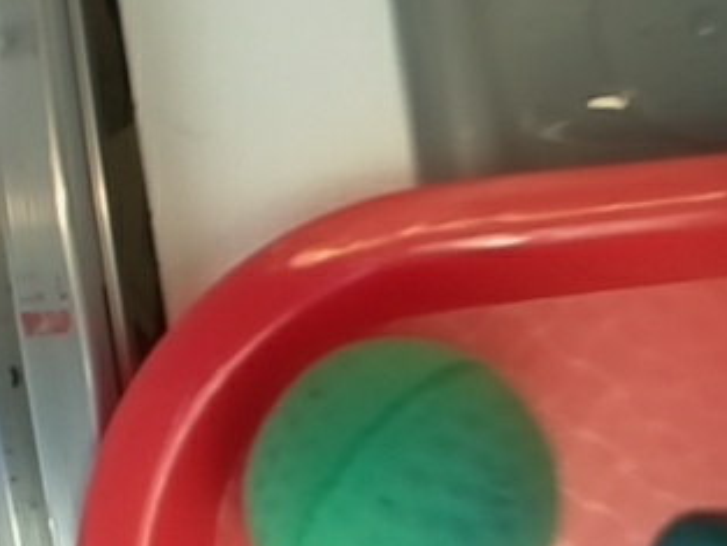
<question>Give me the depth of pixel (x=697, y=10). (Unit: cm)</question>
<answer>Approximately 14.4 centimetres.</answer>
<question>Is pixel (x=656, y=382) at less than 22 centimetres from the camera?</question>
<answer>Yes.</answer>
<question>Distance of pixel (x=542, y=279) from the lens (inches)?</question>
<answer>Approximately 4.7 inches.</answer>
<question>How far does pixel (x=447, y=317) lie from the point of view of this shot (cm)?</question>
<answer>Approximately 12.6 centimetres.</answer>
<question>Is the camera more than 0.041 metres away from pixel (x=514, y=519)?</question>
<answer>Yes.</answer>
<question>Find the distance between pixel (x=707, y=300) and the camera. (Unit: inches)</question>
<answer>Approximately 5.1 inches.</answer>
